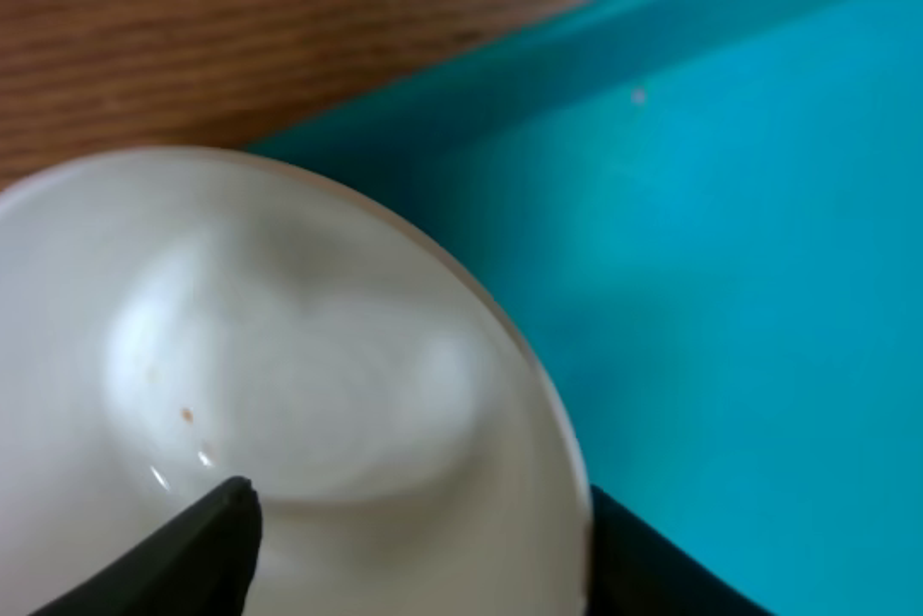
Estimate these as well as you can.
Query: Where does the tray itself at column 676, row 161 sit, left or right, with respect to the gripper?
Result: right
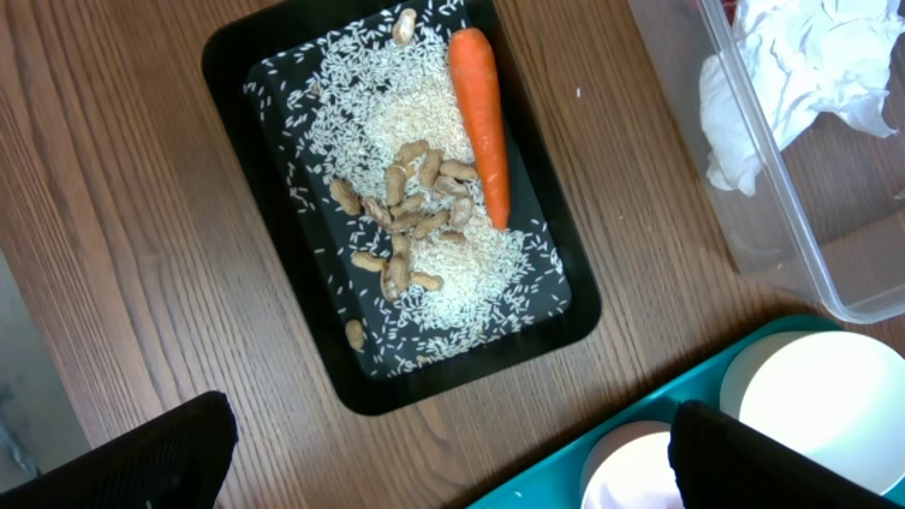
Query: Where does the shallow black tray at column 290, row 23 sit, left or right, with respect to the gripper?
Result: left
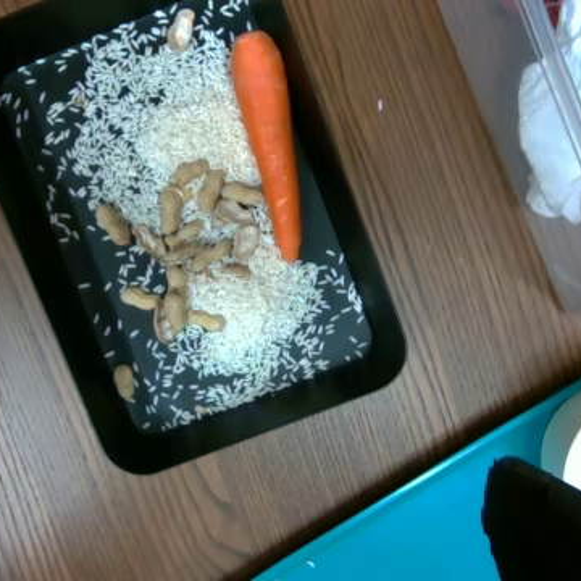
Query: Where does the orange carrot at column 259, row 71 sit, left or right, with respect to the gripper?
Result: right
